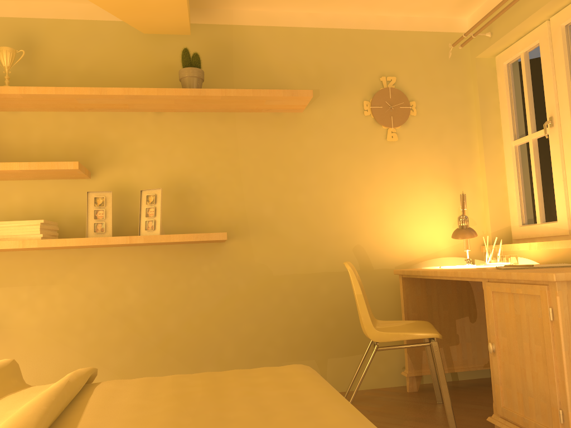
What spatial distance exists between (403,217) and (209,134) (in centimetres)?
133

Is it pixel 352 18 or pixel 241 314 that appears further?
pixel 352 18

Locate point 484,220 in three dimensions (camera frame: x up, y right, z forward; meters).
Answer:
(-0.05, 1.32, 3.27)

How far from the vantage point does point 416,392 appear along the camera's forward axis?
290cm

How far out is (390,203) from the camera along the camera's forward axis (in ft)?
10.4

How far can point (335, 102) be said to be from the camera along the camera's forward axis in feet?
10.4

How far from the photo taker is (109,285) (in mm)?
2825

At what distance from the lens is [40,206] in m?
2.81

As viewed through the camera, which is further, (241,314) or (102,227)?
(241,314)

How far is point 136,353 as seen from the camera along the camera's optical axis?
2814mm

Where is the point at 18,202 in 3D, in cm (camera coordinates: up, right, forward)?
(6, -150, 279)

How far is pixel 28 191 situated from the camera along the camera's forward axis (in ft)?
9.19

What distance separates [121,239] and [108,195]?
311 mm

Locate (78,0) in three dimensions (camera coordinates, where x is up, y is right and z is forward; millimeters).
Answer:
(1264, -1228, 2931)

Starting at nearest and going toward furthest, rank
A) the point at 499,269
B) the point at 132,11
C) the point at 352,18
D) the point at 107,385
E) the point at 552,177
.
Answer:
the point at 107,385 → the point at 499,269 → the point at 132,11 → the point at 552,177 → the point at 352,18

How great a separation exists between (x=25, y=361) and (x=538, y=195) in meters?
3.09

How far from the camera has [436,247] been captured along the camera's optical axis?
3191mm

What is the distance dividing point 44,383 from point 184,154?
1495mm

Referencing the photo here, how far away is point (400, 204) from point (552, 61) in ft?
3.87

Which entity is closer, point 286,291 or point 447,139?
point 286,291

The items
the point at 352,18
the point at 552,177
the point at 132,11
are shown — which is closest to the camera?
the point at 132,11

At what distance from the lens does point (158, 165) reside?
2942mm

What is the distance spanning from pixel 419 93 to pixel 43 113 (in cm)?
234
